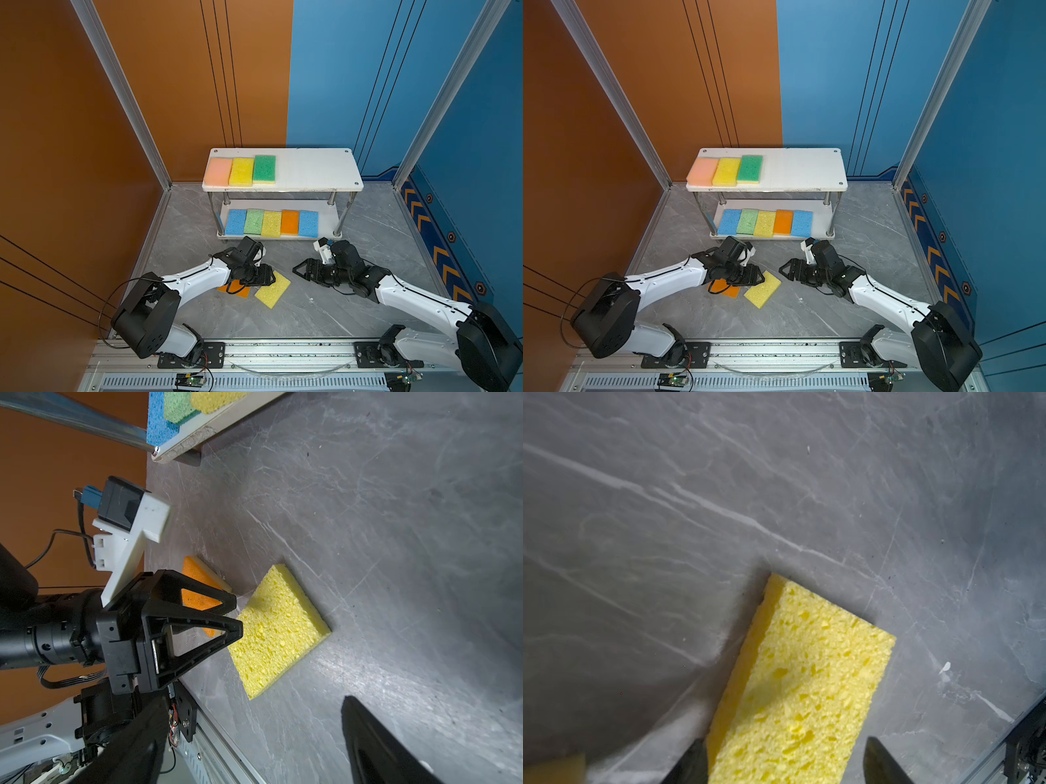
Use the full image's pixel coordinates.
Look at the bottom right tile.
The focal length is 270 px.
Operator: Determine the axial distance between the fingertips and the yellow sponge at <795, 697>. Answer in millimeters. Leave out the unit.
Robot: 26
